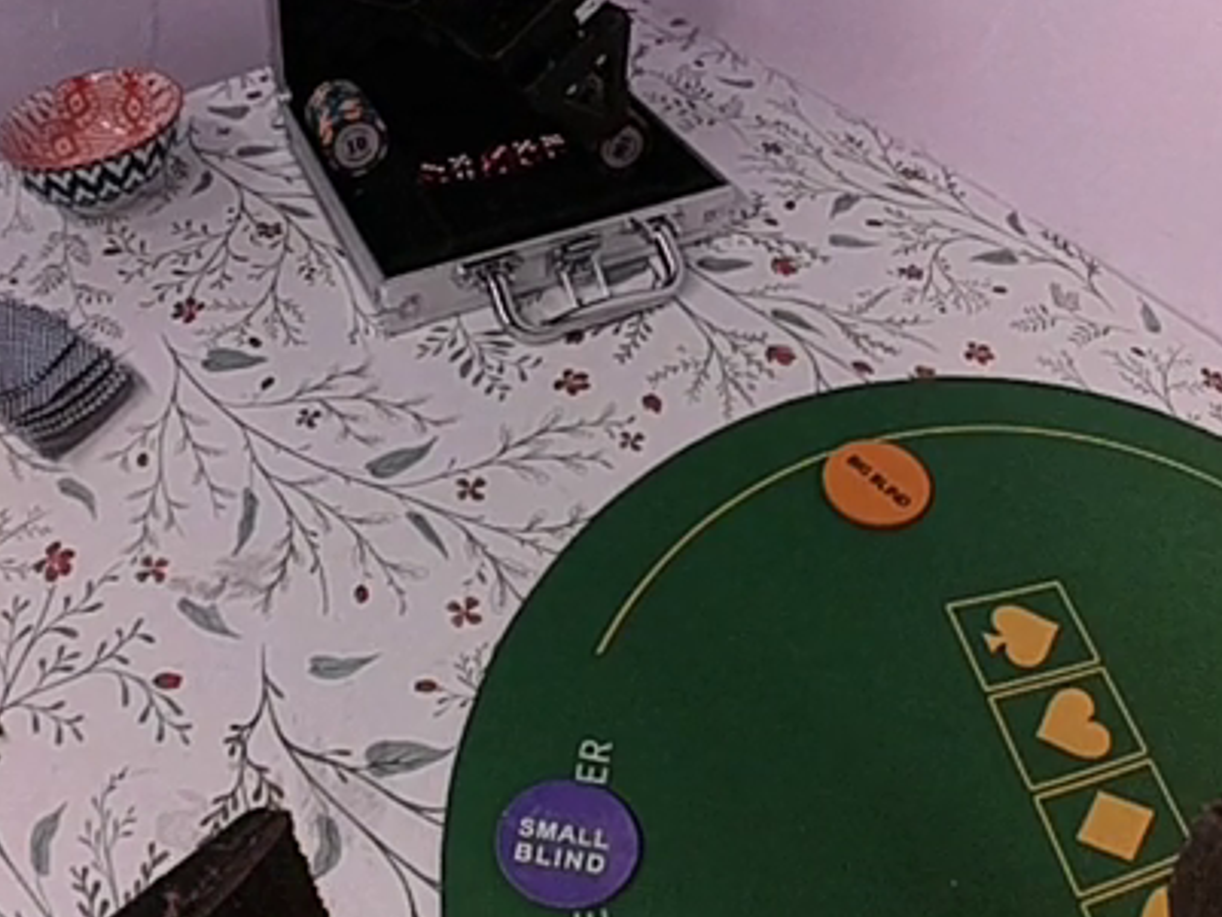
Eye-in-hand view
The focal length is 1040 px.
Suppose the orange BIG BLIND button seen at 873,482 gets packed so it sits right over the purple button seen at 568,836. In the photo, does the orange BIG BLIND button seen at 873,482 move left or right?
Left.
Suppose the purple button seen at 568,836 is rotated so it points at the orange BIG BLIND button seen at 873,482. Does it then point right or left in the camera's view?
Right.
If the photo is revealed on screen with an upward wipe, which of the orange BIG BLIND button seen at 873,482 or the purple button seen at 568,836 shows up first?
The purple button.
